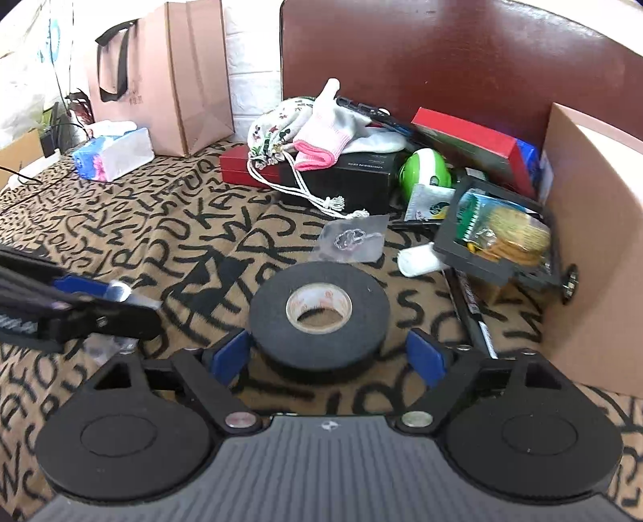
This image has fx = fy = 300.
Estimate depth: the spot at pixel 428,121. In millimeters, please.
236 millimeters.
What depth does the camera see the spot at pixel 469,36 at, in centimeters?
24.5 centimeters.
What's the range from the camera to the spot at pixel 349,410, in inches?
5.3 inches.
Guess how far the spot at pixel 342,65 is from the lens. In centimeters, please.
33.7 centimeters.
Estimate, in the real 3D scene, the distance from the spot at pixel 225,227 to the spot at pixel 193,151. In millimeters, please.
250 millimeters.
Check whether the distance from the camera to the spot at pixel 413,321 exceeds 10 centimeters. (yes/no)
Yes.
